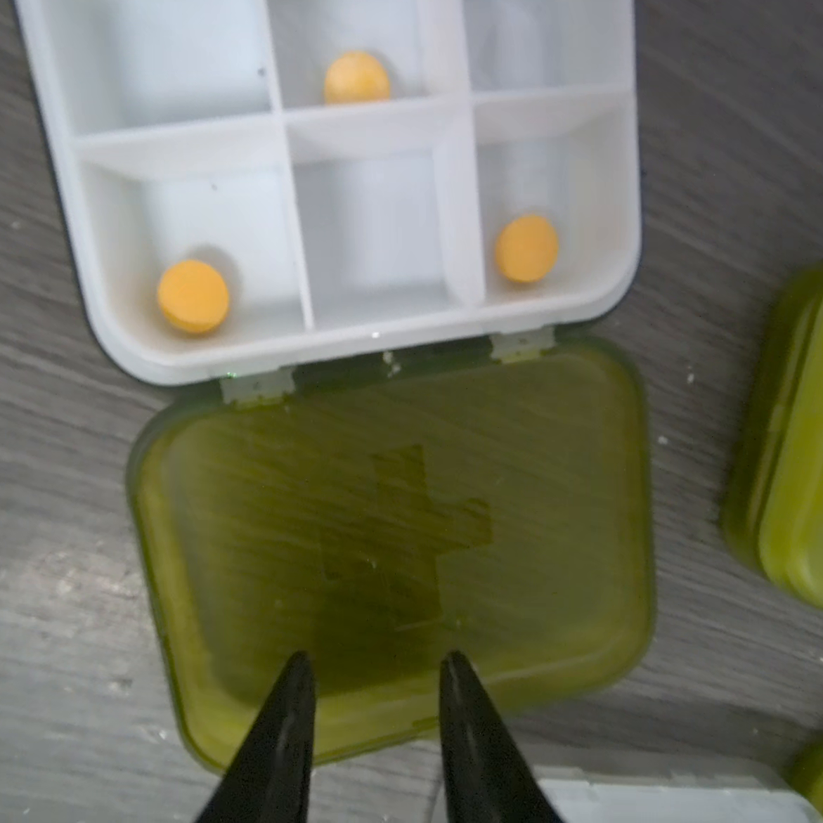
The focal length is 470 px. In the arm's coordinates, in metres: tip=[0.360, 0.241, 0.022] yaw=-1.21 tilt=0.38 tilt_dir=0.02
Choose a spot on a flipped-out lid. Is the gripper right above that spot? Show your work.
Flipped-out lid: pixel (408, 514)
Where the gripper would land: (389, 649)
Error right in the image ≈ 0.003 m
Error up in the image ≈ 0.029 m
Image right, in the arm's axes = (cos(yaw), sin(yaw)) = (cos(-1.21), sin(-1.21)) = (0.353, -0.936)
Image up, in the arm's axes = (-sin(yaw), cos(yaw)) = (0.936, 0.353)
Move = error right × image right + error up × image up = 0.003 × (0.353, -0.936) + 0.029 × (0.936, 0.353) = (0.028, 0.007) m
Goal = tip + move = (0.360, 0.241) + (0.028, 0.007) = (0.388, 0.248) m
Length of the move = √(0.028² + 0.007²) = 0.029 m
Lined up (within 0.02 m)? 0.029 ≥ 0.02, so no
